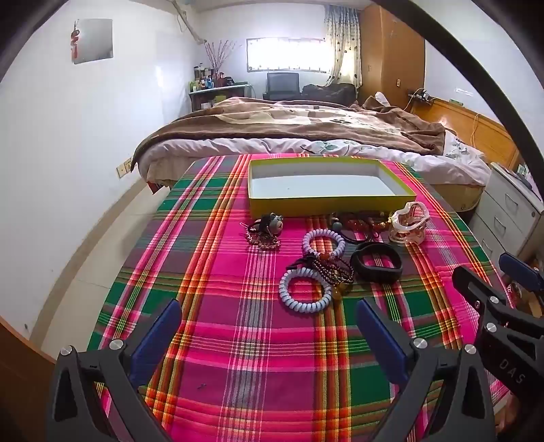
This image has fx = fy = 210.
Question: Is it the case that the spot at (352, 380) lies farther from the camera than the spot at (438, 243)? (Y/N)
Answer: N

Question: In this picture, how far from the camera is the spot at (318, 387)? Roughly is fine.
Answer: 0.13 m from the camera.

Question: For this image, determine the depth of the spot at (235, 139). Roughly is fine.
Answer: It's roughly 0.75 m from the lens.

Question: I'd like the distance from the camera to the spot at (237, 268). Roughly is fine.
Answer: 0.23 m from the camera.

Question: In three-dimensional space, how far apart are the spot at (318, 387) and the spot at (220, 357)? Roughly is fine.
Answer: Estimated: 0.09 m.

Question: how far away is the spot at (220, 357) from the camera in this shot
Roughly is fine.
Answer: 0.16 m from the camera.

